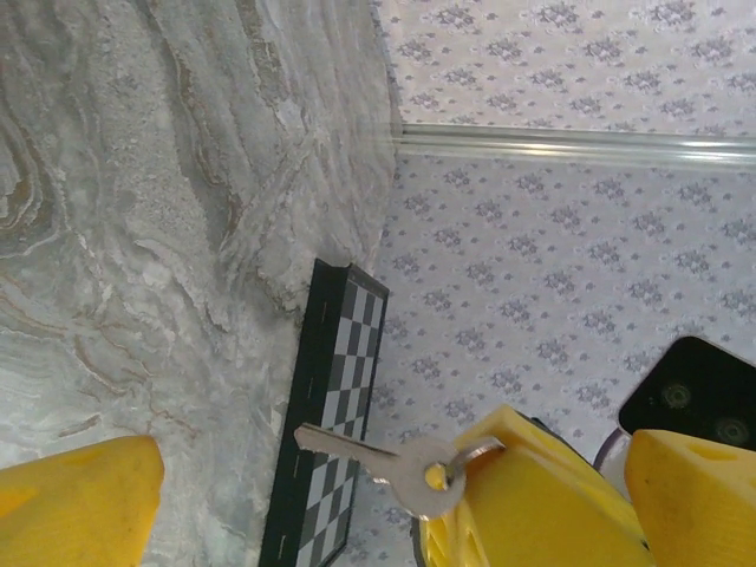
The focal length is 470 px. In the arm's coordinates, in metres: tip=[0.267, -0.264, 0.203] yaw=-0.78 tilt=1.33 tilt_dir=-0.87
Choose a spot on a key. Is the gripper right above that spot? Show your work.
Key: pixel (403, 467)
Spot straight below the gripper: (390, 458)
Gap right in the picture: about 0.007 m
Gap up in the picture: about -0.010 m
Picture right, in the arm's axes = (cos(yaw), sin(yaw)) = (cos(-0.78), sin(-0.78)) = (0.711, -0.703)
Picture up, in the arm's axes = (-sin(yaw), cos(yaw)) = (0.703, 0.711)
Move = gap right * picture right + gap up * picture up = 0.007 * (0.711, -0.703) + (-0.010) * (0.703, 0.711) = (-0.002, -0.012) m
New position = tip + move = (0.267, -0.264) + (-0.002, -0.012) = (0.265, -0.276) m
Length of the move = sqrt((-0.002)^2 + (-0.012)^2) = 0.012 m
Lined up (within 0.02 m)? 0.012 < 0.02, so yes
